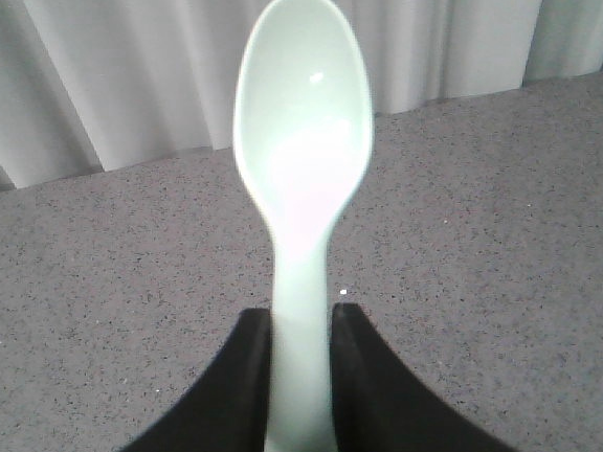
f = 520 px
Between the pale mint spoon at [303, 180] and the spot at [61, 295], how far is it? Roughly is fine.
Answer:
I'd say 46 centimeters.
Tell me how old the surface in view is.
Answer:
I can't tell how old the surface is from a photo.
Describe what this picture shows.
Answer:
A pale mint spoon is held upright by dark gripper fingers in front of a speckled grey-brown surface, with a pale, pleated, curtain-like backdrop behind it.
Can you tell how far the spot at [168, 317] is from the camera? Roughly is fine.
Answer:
Roughly 50 centimeters from the viewpoint.
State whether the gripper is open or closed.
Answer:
The gripper is closed around a handle.
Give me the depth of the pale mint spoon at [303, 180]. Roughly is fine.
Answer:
Somewhere near 14 centimeters.
